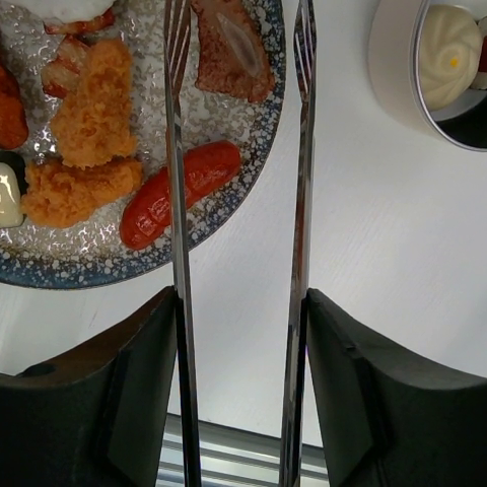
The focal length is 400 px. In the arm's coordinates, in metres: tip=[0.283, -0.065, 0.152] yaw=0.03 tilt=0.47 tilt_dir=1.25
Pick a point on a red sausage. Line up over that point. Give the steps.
Red sausage: pixel (212, 164)
Going straight down, the gripper lands at: (213, 197)
Gap right in the image ~ -0.002 m
Gap up in the image ~ 0.026 m
Image right, in the arm's axes = (cos(yaw), sin(yaw)) = (cos(0.03), sin(0.03)) = (1.000, 0.030)
Image up, in the arm's axes = (-sin(yaw), cos(yaw)) = (-0.030, 1.000)
Move = gap right * image right + gap up * image up = -0.002 * (1.000, 0.030) + 0.026 * (-0.030, 1.000) = (-0.003, 0.026) m
Target = tip + move = (0.283, -0.065) + (-0.003, 0.026) = (0.280, -0.039) m
Length of the move = sqrt((-0.003)**2 + 0.026**2) = 0.026 m
Lined up to begin with (within 0.02 m)? 0.026 >= 0.02, so no
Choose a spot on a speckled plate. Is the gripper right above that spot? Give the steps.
Speckled plate: pixel (83, 256)
Going straight down, the gripper lands at: (213, 197)
Gap right in the image ~ -0.089 m
Gap up in the image ~ -0.039 m
Image right, in the arm's axes = (cos(yaw), sin(yaw)) = (cos(0.03), sin(0.03)) = (1.000, 0.030)
Image up, in the arm's axes = (-sin(yaw), cos(yaw)) = (-0.030, 1.000)
Move = gap right * image right + gap up * image up = -0.089 * (1.000, 0.030) + (-0.039) * (-0.030, 1.000) = (-0.088, -0.042) m
Target = tip + move = (0.283, -0.065) + (-0.088, -0.042) = (0.195, -0.107) m
Length of the move = sqrt((-0.088)**2 + (-0.042)**2) = 0.098 m
Lined up (within 0.02 m)? 0.098 >= 0.02, so no
